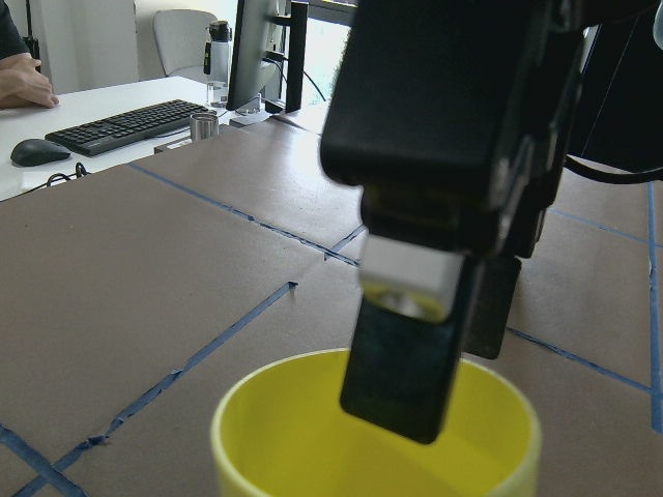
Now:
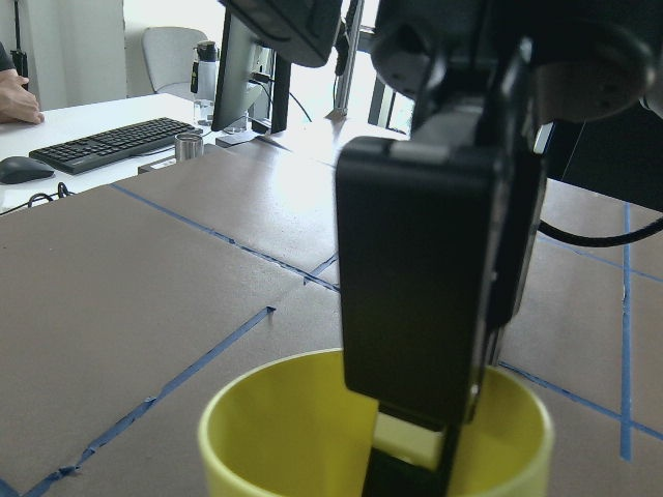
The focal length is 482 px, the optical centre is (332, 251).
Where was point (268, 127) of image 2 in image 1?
[282, 108]
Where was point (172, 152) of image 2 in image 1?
[187, 133]
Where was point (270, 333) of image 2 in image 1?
[294, 308]
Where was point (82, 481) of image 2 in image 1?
[112, 450]
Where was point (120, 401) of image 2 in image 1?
[146, 373]
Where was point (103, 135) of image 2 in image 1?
[117, 117]
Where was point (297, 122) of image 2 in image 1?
[312, 102]
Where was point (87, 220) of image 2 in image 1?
[106, 198]
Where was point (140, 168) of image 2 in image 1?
[156, 148]
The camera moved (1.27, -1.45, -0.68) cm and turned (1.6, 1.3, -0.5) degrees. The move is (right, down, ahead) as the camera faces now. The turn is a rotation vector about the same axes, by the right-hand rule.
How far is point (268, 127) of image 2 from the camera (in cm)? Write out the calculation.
Match in image 1: (282, 108)
Lens distortion: small
Without the rotation = (282, 108) rotated by (-1.6, -1.3, 0.5) degrees = (273, 122)
Parallax in x = 273 − 268 = 5 px, too small to triangulate
Estimated depth ≈ 134.3 cm
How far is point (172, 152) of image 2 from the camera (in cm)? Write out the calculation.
Match in image 1: (187, 133)
Lens distortion: small
Without the rotation = (187, 133) rotated by (-1.6, -1.3, 0.5) degrees = (177, 145)
Parallax in y = 145 − 152 = -7 px, too small to triangulate
Estimated depth ≈ 119.7 cm
